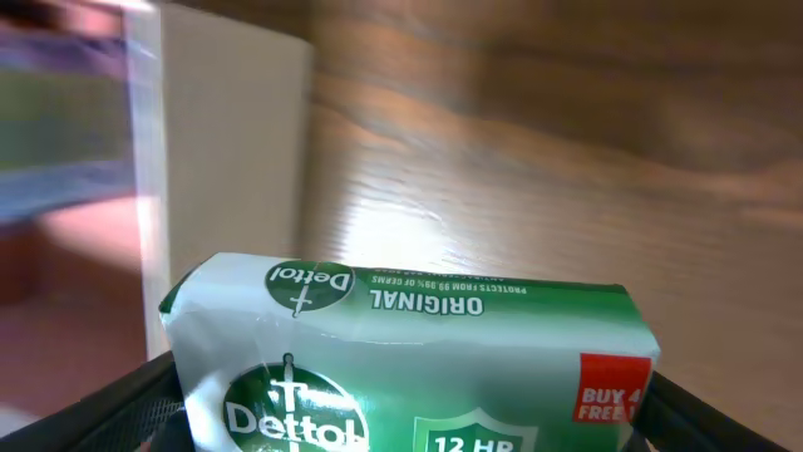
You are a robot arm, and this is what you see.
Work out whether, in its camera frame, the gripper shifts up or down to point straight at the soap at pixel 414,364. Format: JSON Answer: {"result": "up"}
